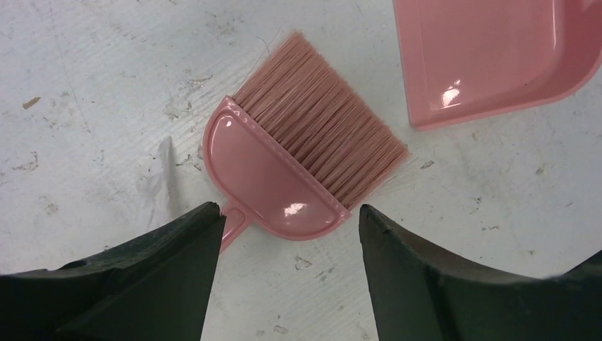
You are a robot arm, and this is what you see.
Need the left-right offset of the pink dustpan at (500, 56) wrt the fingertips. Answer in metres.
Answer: Right by 0.152 metres
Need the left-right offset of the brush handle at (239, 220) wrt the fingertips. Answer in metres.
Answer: Left by 0.039 metres
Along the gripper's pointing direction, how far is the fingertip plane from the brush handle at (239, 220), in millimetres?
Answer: Approx. 34 millimetres
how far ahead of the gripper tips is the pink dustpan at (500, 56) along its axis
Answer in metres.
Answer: Approx. 0.130 metres
